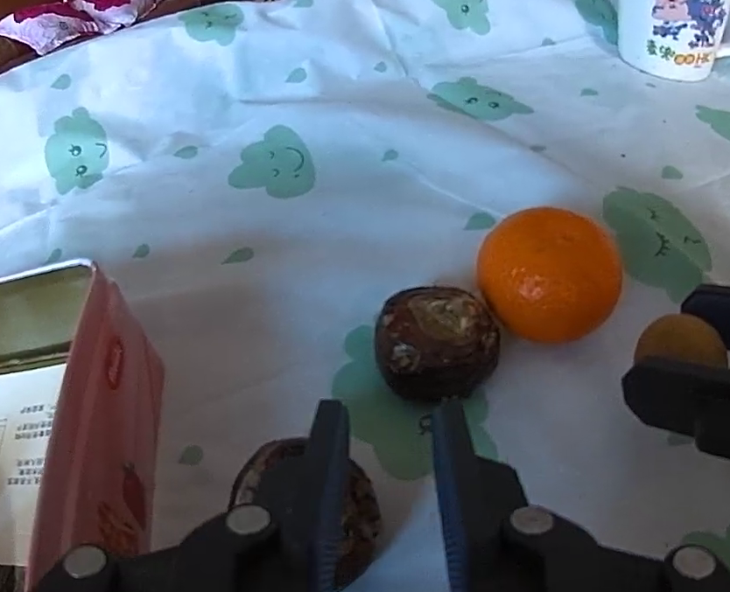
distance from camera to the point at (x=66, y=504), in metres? 0.101 m
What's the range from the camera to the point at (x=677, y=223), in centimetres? 19.0 cm
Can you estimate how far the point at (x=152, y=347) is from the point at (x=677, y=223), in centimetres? 20.7 cm
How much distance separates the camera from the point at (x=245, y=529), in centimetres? 7.2 cm
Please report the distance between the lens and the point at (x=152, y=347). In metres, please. 0.176 m
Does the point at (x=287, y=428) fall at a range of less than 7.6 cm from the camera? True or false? False
